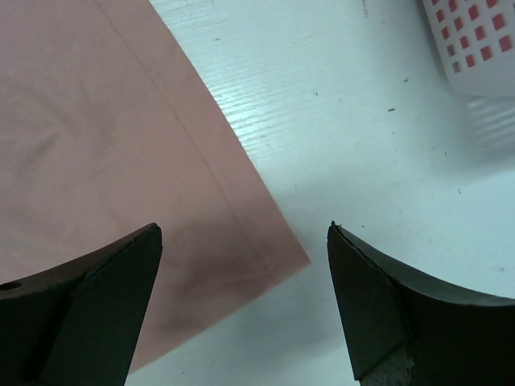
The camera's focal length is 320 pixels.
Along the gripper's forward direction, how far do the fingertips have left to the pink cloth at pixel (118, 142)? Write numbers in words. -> Sixty millimetres
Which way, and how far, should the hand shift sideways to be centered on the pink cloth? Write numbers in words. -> Seventy-six millimetres to the left
